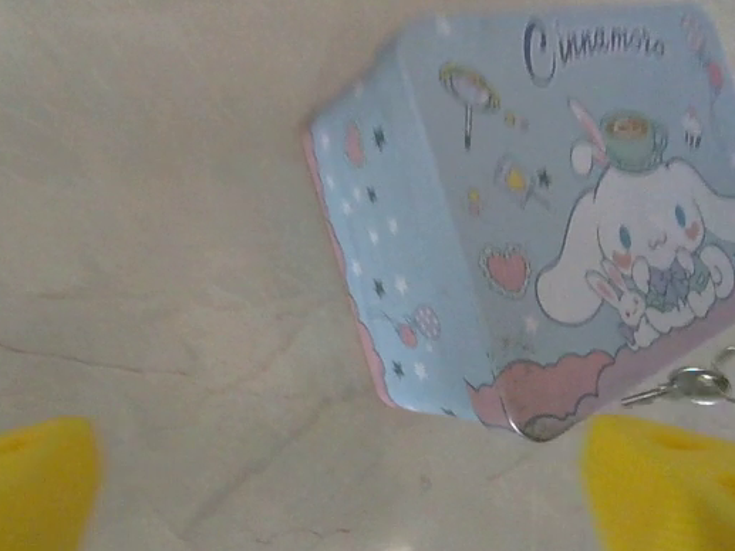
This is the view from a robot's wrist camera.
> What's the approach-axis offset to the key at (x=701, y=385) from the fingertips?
174 mm
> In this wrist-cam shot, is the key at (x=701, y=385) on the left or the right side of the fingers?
Right
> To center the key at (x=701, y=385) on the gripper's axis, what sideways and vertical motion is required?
Right by 206 mm / down by 141 mm
